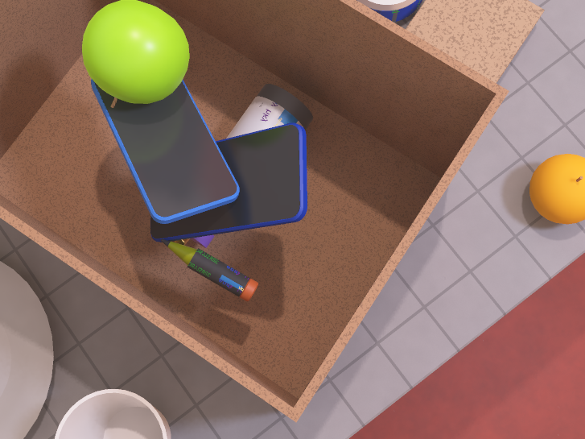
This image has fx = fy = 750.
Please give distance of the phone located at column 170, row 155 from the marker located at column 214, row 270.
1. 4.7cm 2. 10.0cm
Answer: 2
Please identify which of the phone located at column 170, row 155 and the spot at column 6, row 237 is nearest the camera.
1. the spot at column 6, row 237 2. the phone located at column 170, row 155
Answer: 2
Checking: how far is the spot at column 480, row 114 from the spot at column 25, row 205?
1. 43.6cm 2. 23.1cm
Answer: 1
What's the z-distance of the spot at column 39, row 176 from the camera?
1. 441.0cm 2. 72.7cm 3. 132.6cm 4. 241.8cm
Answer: 2
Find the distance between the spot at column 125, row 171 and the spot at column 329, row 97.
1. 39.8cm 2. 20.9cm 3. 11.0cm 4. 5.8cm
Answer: 2
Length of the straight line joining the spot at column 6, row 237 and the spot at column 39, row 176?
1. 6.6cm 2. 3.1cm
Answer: 1
